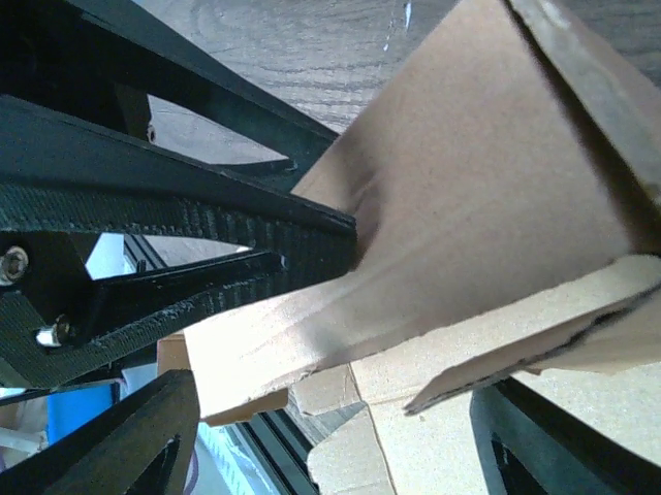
- State how much farther from the camera the spot at (376,481) is than the spot at (73,124).
(1) 49.0 centimetres
(2) 27.9 centimetres
(3) 15.9 centimetres
(4) 9.0 centimetres
- 3
- The spot at (130,243) is less than 110 centimetres from camera, true?
(1) No
(2) Yes
- 2
- Of the spot at (243,62) and the spot at (574,87), which has the smaller depth?
(1) the spot at (243,62)
(2) the spot at (574,87)
- 2
